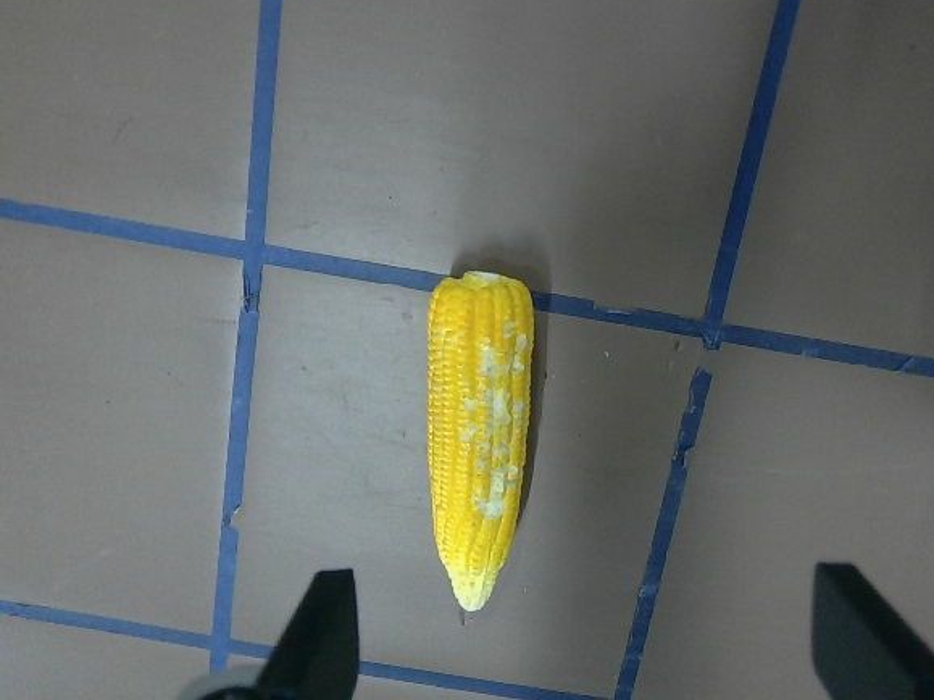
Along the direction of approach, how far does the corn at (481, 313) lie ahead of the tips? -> Estimated 18.4 cm.
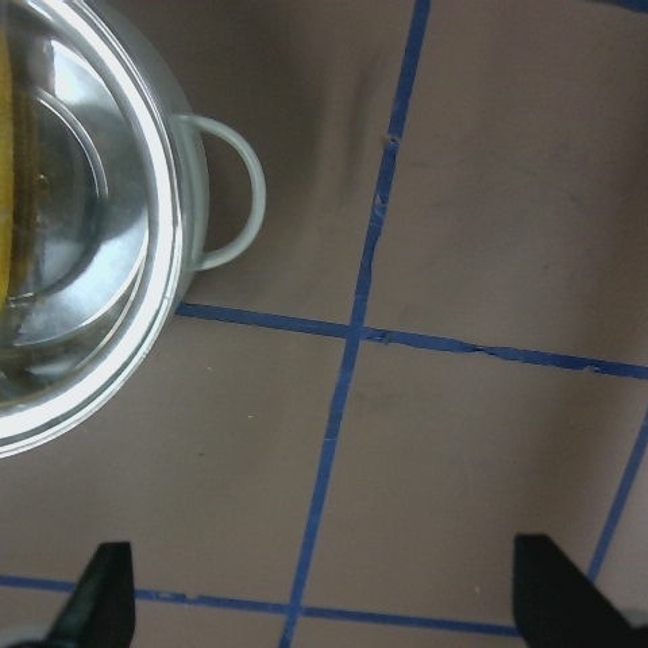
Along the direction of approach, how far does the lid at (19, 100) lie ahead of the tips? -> Estimated 18.4 cm.
